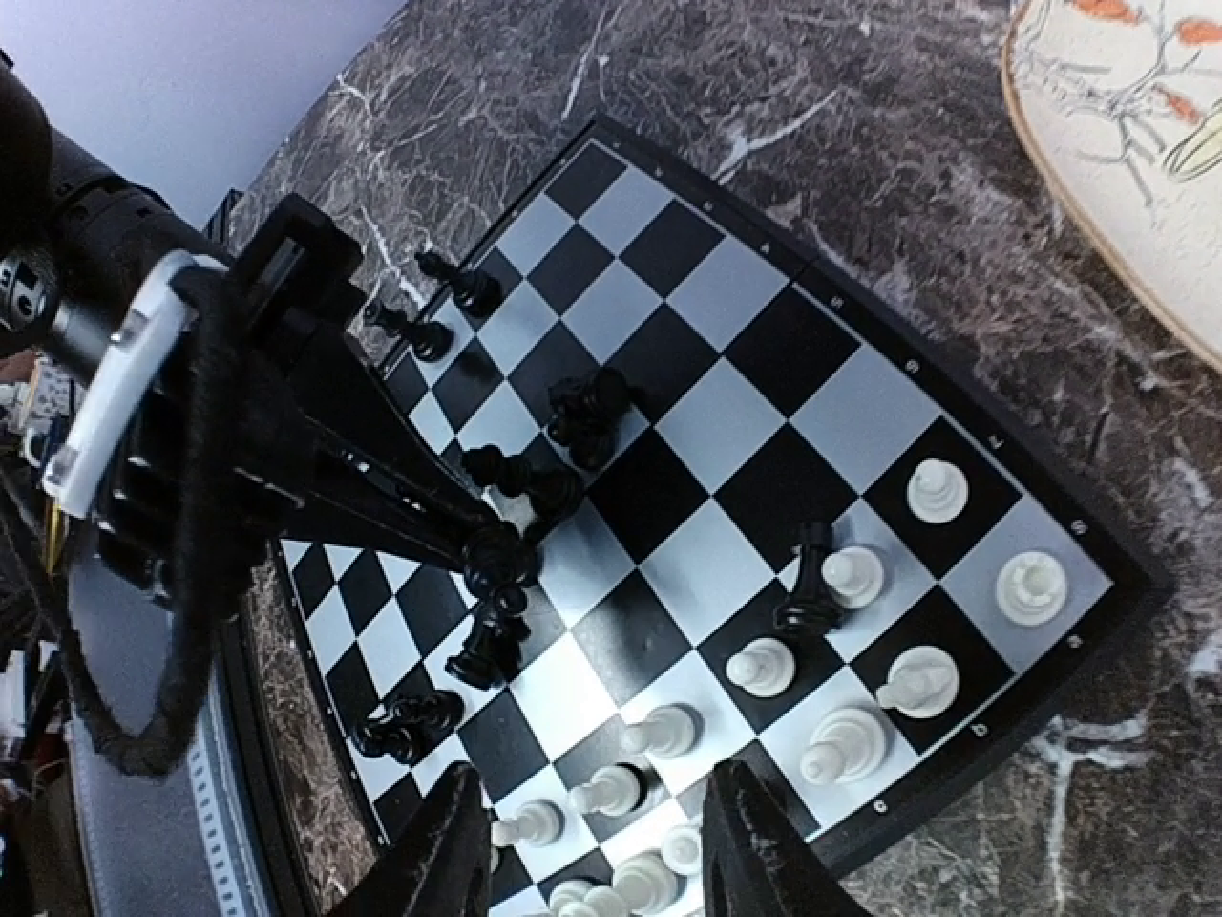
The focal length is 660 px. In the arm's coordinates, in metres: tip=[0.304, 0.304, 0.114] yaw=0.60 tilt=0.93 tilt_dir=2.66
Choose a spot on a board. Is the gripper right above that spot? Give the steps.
Board: pixel (791, 405)
Spot straight below the gripper: (766, 741)
Gap right in the picture ≈ 0.014 m
Gap up in the picture ≈ 0.093 m
Picture right, in the arm's axes = (cos(yaw), sin(yaw)) = (cos(0.60), sin(0.60)) = (0.825, 0.565)
Picture up, in the arm's axes = (-sin(yaw), cos(yaw)) = (-0.565, 0.825)
Move = gap right × picture right + gap up × picture up = 0.014 × (0.825, 0.565) + 0.093 × (-0.565, 0.825) = (-0.041, 0.085) m
Target = tip + move = (0.304, 0.304) + (-0.041, 0.085) = (0.263, 0.389) m
Length of the move = √((-0.041)² + 0.085²) = 0.094 m
Lined up (within 0.02 m)? 0.094 ≥ 0.02, so no
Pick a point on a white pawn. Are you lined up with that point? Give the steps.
White pawn: pixel (760, 667)
Spot straight below the gripper: (766, 741)
Gap right in the picture ≈ 0.001 m
Gap up in the picture ≈ 0.020 m
Picture right, in the arm's axes = (cos(yaw), sin(yaw)) = (cos(0.60), sin(0.60)) = (0.825, 0.565)
Picture up, in the arm's axes = (-sin(yaw), cos(yaw)) = (-0.565, 0.825)
Move = gap right × picture right + gap up × picture up = 0.001 × (0.825, 0.565) + 0.020 × (-0.565, 0.825) = (-0.010, 0.017) m
Target = tip + move = (0.304, 0.304) + (-0.010, 0.017) = (0.294, 0.321) m
Length of the move = √((-0.010)² + 0.017²) = 0.01972 m
Lined up (within 0.02 m)? 0.01972 < 0.02, so yes
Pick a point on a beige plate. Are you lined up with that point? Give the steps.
Beige plate: pixel (1089, 90)
Spot straight below the gripper: (766, 741)
Gap right in the picture ≈ 0.141 m
Gap up in the picture ≈ 0.182 m
Picture right, in the arm's axes = (cos(yaw), sin(yaw)) = (cos(0.60), sin(0.60)) = (0.825, 0.565)
Picture up, in the arm's axes = (-sin(yaw), cos(yaw)) = (-0.565, 0.825)
Move = gap right × picture right + gap up × picture up = 0.141 × (0.825, 0.565) + 0.182 × (-0.565, 0.825) = (0.013, 0.230) m
Target = tip + move = (0.304, 0.304) + (0.013, 0.230) = (0.317, 0.534) m
Length of the move = √(0.013² + 0.230²) = 0.230 m
Lined up (within 0.02 m)? 0.230 ≥ 0.02, so no
